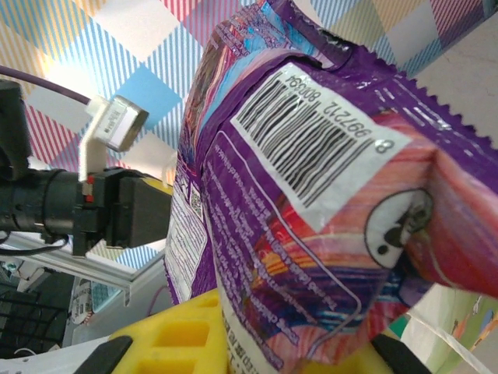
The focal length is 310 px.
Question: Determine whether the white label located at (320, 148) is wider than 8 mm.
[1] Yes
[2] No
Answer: [1] Yes

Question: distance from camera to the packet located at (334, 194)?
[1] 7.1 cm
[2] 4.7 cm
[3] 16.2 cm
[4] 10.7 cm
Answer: [2] 4.7 cm

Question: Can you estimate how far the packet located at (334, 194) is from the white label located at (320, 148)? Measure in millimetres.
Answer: 8 mm

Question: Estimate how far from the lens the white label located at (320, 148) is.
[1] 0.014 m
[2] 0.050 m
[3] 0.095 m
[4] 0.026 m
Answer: [2] 0.050 m

